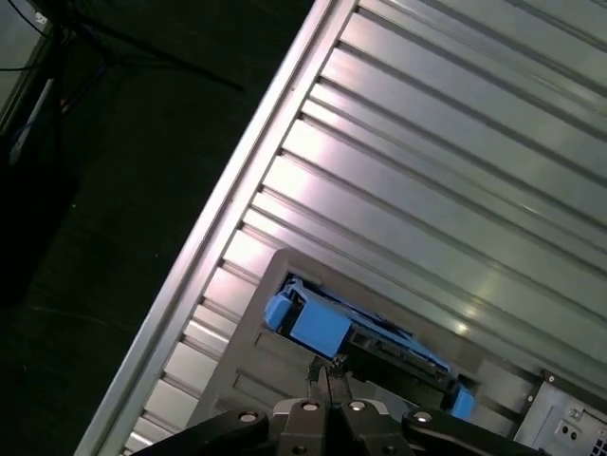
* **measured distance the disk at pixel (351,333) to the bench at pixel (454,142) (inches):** 9.4
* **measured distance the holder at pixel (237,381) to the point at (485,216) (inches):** 10.8
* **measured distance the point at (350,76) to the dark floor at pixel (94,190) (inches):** 41.2
